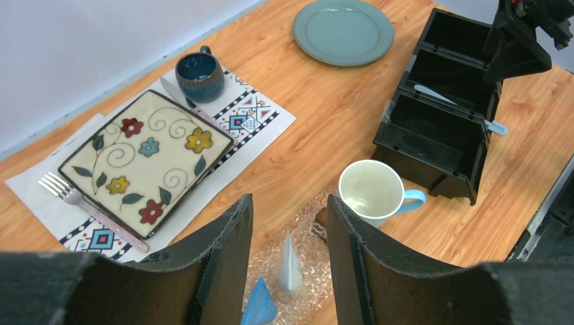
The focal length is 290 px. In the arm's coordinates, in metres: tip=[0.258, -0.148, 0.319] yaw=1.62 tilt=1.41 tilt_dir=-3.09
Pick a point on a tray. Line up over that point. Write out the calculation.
Tray: at (319, 234)
Where the gripper would land: (295, 259)
Error right in the picture ≈ 0.029 m
Error up in the picture ≈ 0.053 m
Picture right, in the arm's axes = (cos(yaw), sin(yaw)) = (cos(1.62), sin(1.62)) = (-0.049, 0.999)
Picture up, in the arm's axes = (-sin(yaw), cos(yaw)) = (-0.999, -0.049)
Move = error right × picture right + error up × picture up = 0.029 × (-0.049, 0.999) + 0.053 × (-0.999, -0.049) = (-0.054, 0.026) m
Goal = tip + move = (0.258, -0.148) + (-0.054, 0.026) = (0.204, -0.122) m
Length of the move = √((-0.054)² + 0.026²) = 0.060 m
Lined up before moving (within 0.02 m)? 0.060 ≥ 0.02, so no
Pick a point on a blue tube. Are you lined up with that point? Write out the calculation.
Blue tube: at (258, 306)
Where the gripper would land: (295, 259)
Error right in the picture ≈ -0.036 m
Error up in the picture ≈ -0.038 m
Picture right, in the arm's axes = (cos(yaw), sin(yaw)) = (cos(1.62), sin(1.62)) = (-0.049, 0.999)
Picture up, in the arm's axes = (-sin(yaw), cos(yaw)) = (-0.999, -0.049)
Move = error right × picture right + error up × picture up = -0.036 × (-0.049, 0.999) + (-0.038) × (-0.999, -0.049) = (0.040, -0.034) m
Goal = tip + move = (0.258, -0.148) + (0.040, -0.034) = (0.298, -0.182) m
Length of the move = √(0.040² + (-0.034)²) = 0.052 m
Lined up (within 0.02 m)? 0.052 ≥ 0.02, so no
